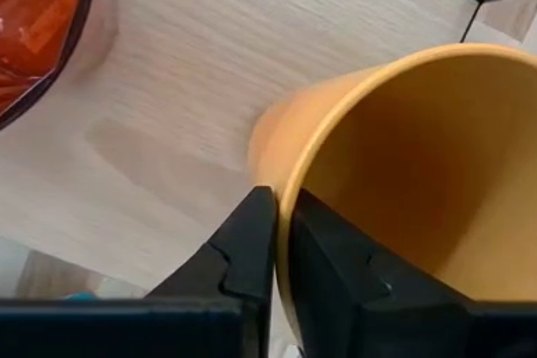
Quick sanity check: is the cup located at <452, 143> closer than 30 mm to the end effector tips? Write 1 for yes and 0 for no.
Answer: 0
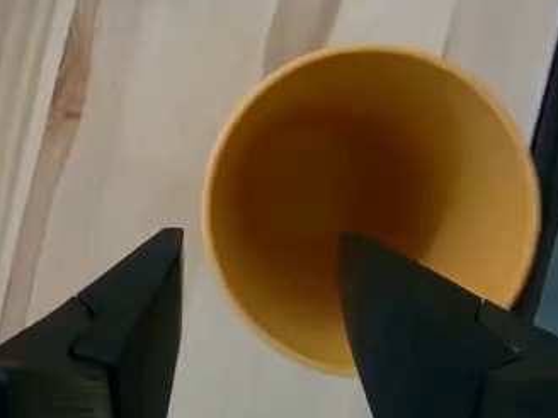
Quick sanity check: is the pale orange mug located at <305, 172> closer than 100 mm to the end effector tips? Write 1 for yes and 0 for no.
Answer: 0
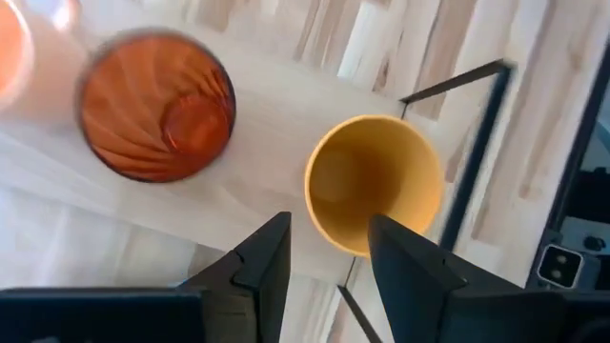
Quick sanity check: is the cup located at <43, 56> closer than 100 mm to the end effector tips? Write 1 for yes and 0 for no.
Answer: 0
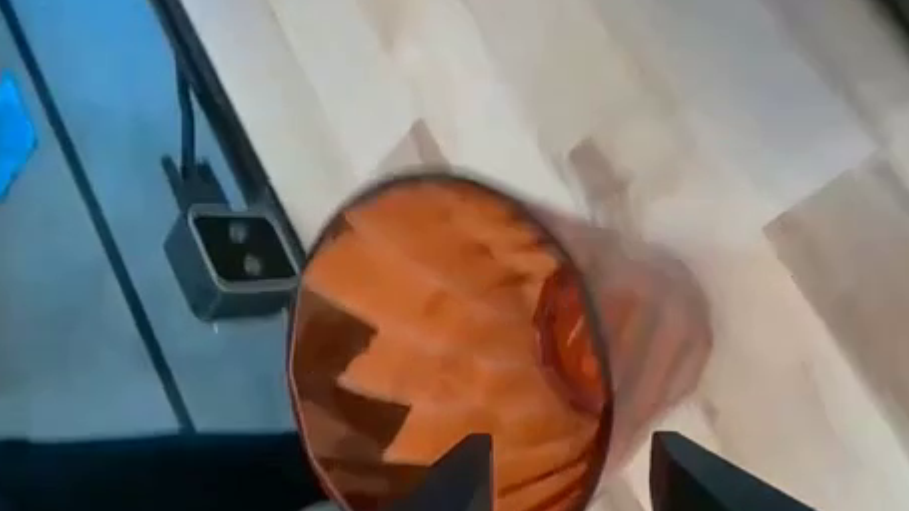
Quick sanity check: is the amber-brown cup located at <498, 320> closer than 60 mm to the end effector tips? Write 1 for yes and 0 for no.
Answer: 0
